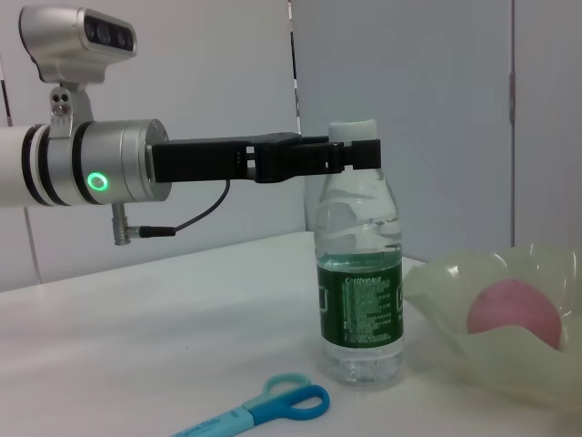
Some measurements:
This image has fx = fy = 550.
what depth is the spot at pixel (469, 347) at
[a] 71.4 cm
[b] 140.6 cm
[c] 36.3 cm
[c] 36.3 cm
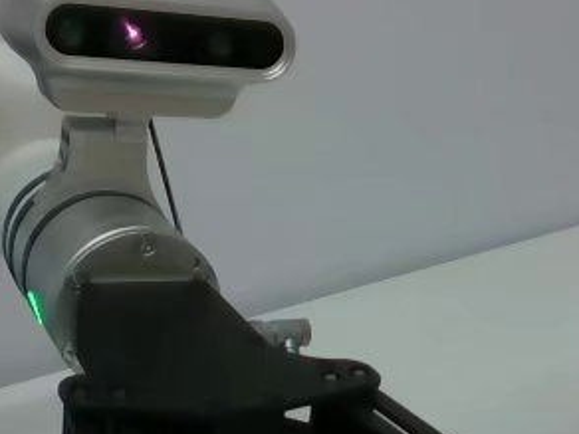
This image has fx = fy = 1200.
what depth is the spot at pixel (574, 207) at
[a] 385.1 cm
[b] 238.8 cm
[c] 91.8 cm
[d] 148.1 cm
[c] 91.8 cm
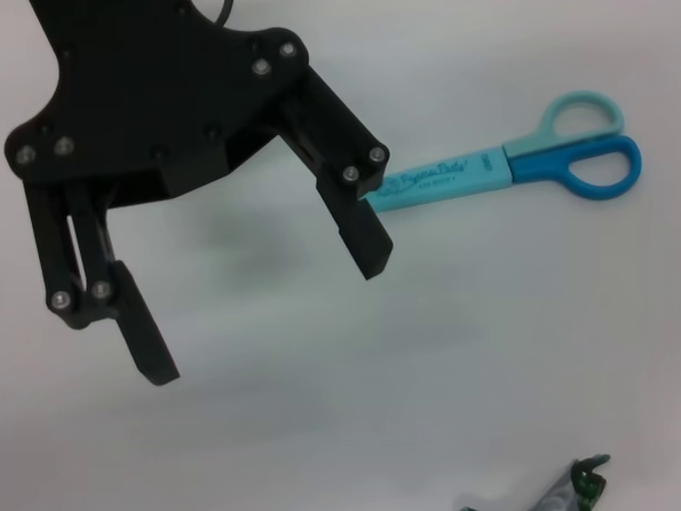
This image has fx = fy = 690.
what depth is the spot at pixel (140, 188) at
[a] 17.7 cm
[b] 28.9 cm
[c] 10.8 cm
[a] 17.7 cm
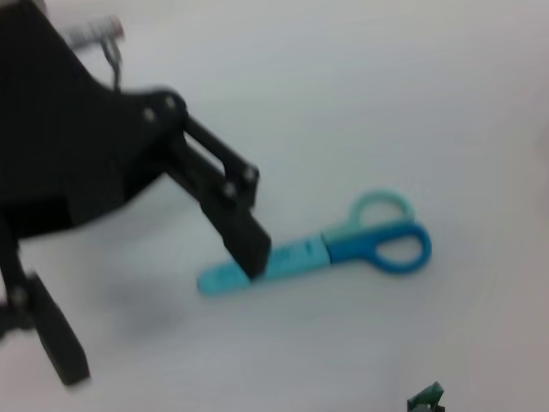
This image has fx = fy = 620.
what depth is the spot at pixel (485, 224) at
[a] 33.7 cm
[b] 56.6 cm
[a] 33.7 cm
